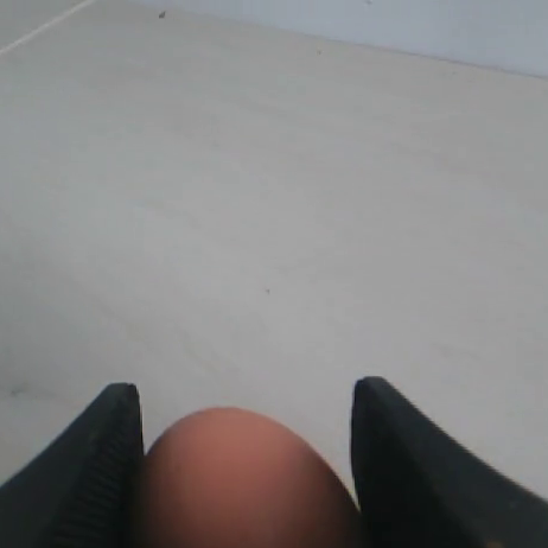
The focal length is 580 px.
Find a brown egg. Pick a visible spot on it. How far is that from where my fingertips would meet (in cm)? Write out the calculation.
Where the fingertips would meet: pixel (245, 425), depth: about 12.0 cm
Brown egg: pixel (237, 495), depth: about 9.7 cm
Ahead = object depth - fingertip depth = 9.7 - 12.0 = -2.3 cm
Right of the fingertips: about -0.2 cm
Down from the fingertips: about 0.5 cm
Straight-line distance = sqrt(ahead^2 + right^2 + down^2) = sqrt((-2.3)^2 + (-0.2)^2 + 0.5^2) = 2.4 cm
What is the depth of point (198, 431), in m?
0.109
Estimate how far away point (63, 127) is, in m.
0.459
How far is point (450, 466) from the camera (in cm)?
8.2
